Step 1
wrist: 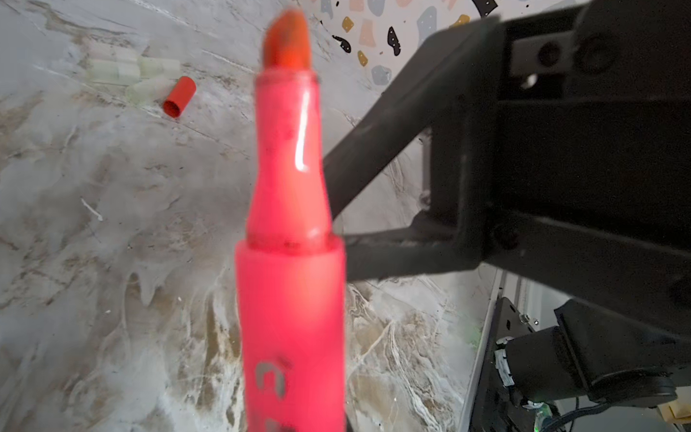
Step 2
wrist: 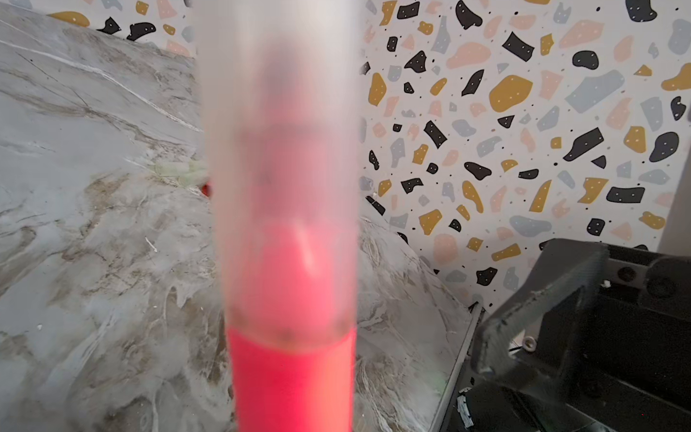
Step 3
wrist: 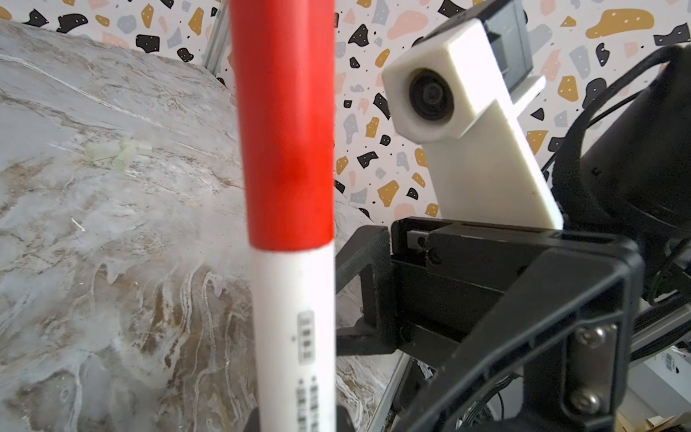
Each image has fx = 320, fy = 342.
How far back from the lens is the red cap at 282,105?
0.049m
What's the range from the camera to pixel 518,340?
0.095m
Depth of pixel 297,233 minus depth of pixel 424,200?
-0.660m
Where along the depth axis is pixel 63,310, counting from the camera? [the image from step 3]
0.212m
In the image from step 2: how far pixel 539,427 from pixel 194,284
0.374m
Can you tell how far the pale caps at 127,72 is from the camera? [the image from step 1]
0.265m
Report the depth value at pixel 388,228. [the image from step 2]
0.680m
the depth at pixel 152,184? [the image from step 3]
0.365m
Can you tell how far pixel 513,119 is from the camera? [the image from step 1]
0.103m
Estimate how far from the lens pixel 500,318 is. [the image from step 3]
0.102m
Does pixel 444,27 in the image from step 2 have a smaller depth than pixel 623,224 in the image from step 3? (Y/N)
N
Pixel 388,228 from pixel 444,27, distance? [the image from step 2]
0.374m
